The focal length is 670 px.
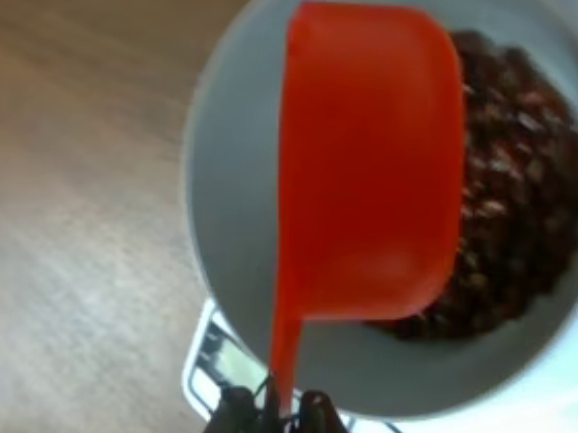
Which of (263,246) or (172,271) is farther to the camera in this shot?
(172,271)

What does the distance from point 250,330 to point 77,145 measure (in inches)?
8.55

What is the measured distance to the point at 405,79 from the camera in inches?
4.32

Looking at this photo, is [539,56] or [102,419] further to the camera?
[102,419]

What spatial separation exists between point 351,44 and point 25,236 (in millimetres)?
332

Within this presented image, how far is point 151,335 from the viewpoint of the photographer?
1.099 ft

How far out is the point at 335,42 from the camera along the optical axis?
111 mm

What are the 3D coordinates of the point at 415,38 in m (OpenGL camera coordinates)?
(0.022, 0.031, -0.113)

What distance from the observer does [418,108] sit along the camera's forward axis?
108 millimetres

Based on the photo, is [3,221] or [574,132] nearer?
[574,132]

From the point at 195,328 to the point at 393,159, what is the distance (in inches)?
8.98

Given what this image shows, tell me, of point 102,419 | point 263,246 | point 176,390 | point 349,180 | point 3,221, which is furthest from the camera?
point 3,221

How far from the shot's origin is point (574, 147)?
0.176 metres

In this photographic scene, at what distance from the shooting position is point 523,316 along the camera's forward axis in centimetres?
18.5

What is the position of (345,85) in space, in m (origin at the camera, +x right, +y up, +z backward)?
(0.009, 0.021, -0.108)

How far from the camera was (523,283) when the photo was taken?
7.30 inches

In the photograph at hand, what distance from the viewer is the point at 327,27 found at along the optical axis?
112 millimetres

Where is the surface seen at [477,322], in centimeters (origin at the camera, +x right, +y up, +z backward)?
(5.3, -3.0, -19.1)

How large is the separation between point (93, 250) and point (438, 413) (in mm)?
248

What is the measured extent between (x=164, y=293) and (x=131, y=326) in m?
0.030

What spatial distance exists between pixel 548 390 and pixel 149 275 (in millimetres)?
203

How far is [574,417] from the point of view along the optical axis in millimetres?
198

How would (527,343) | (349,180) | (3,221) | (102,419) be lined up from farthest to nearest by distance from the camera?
(3,221), (102,419), (527,343), (349,180)
